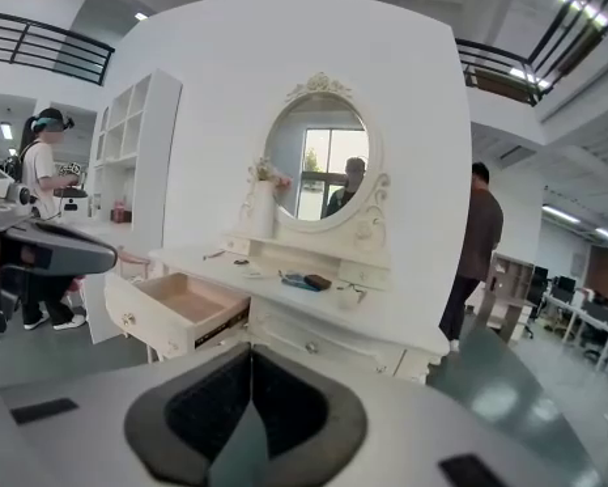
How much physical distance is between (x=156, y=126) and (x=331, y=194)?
121.0 centimetres

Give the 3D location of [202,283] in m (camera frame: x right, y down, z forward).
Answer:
(-0.365, 0.146, 0.640)

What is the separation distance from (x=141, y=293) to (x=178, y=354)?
182 mm

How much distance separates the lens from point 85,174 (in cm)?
171.7

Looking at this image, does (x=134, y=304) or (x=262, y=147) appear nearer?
(x=134, y=304)

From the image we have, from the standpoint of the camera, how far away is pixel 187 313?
515 mm

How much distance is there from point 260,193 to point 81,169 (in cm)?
322.9

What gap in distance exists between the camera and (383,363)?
0.401 metres

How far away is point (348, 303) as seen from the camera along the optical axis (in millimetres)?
484

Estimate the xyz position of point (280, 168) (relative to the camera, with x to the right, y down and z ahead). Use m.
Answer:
(-0.101, -0.353, 0.893)

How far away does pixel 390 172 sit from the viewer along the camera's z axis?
29.47 inches

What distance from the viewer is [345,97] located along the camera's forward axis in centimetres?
74.8

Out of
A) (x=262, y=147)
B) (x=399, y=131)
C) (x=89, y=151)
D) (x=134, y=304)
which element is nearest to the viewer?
(x=134, y=304)

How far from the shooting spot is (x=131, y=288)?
373 millimetres

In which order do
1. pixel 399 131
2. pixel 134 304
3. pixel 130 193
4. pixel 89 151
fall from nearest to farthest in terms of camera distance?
pixel 134 304 < pixel 399 131 < pixel 130 193 < pixel 89 151

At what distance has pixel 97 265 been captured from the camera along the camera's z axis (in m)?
0.123

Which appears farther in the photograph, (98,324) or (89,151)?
(89,151)

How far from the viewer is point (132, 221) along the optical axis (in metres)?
0.960

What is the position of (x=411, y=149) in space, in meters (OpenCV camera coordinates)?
(0.427, -0.358, 0.720)

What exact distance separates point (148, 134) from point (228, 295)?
46.77 inches

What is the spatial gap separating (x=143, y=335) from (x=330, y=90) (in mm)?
1103

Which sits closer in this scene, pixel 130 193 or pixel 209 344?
pixel 209 344

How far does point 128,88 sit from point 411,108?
187.4cm
